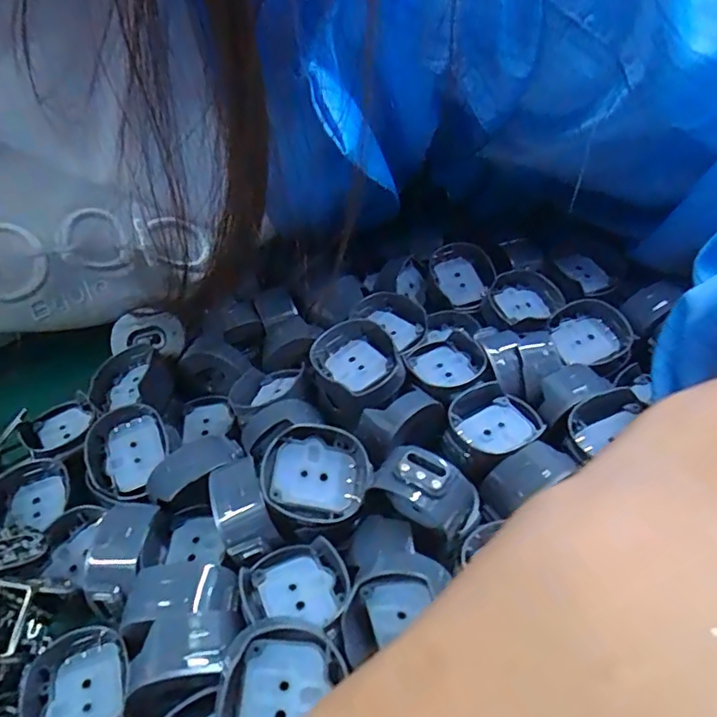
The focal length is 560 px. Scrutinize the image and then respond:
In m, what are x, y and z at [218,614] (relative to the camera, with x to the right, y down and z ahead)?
(-0.033, 0.060, 0.131)

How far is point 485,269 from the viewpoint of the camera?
22.3 cm

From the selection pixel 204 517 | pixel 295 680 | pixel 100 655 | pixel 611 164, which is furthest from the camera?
pixel 611 164

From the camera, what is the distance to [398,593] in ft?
0.402

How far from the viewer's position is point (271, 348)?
0.198 metres

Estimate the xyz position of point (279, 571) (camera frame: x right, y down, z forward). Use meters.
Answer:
(-0.020, 0.053, 0.140)

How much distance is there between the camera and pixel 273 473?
0.147m

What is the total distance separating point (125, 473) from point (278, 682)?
0.280 feet

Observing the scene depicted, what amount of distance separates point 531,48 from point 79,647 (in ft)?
0.691

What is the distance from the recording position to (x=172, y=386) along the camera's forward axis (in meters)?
0.195

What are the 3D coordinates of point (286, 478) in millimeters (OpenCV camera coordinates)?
(-19, 32, 147)

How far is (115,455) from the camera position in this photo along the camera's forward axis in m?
0.171

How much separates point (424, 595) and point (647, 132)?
5.97 inches

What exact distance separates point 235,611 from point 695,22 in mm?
199

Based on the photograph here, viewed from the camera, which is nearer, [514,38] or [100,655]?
[100,655]

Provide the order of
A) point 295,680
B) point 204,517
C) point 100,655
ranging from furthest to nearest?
point 204,517 > point 100,655 > point 295,680

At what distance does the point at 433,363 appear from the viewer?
188 millimetres

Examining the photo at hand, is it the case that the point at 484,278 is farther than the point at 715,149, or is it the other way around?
the point at 484,278

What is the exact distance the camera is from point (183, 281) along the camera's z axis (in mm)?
229

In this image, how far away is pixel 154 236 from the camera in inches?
8.02

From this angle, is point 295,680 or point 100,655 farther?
point 100,655

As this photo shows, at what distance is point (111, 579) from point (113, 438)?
0.158 feet

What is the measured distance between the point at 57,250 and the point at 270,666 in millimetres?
168
